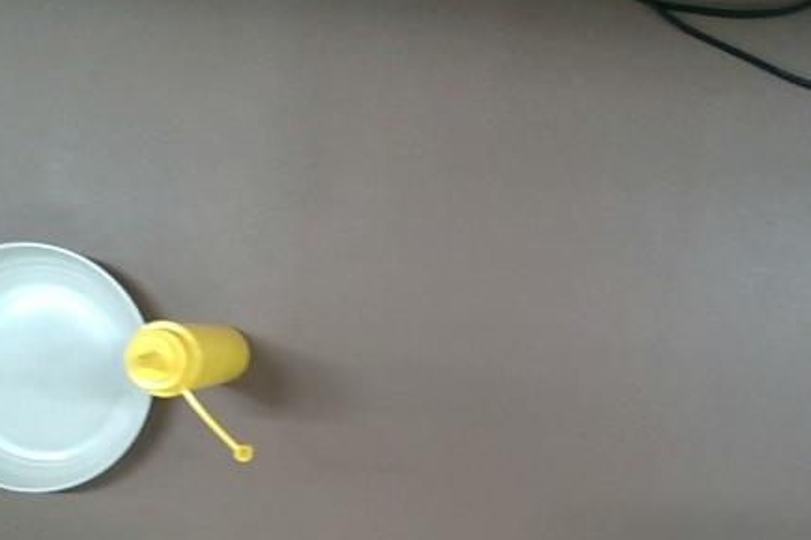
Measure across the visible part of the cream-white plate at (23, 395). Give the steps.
Real size ≈ 19.7 cm
Edges: (27, 243), (27, 490)
Size in the image = 490 − 243 = 247 px
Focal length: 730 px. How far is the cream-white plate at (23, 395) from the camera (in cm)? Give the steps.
Depth = focal length × real size / size in the image = 730 × 19.7 / 247 = 58.2 cm
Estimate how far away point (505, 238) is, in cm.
57.9
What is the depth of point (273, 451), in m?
0.594
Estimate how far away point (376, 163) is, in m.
0.577
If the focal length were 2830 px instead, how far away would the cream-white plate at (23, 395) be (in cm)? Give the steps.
Depth = focal length × real size / size in the image = 2830 × 19.7 / 247 = 225.7 cm
